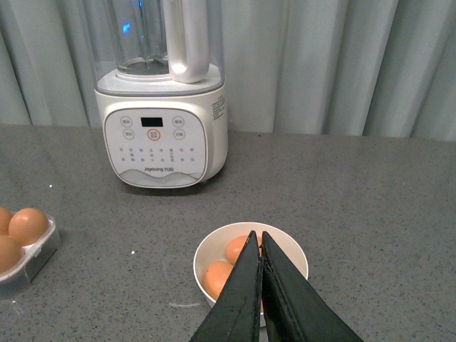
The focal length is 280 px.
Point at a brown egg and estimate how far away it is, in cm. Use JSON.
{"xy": [29, 224], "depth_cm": 33.9}
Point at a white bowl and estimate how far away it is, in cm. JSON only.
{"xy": [211, 249], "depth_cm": 32.4}
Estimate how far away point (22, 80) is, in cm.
66.6
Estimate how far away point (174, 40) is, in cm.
37.3
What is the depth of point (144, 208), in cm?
44.6
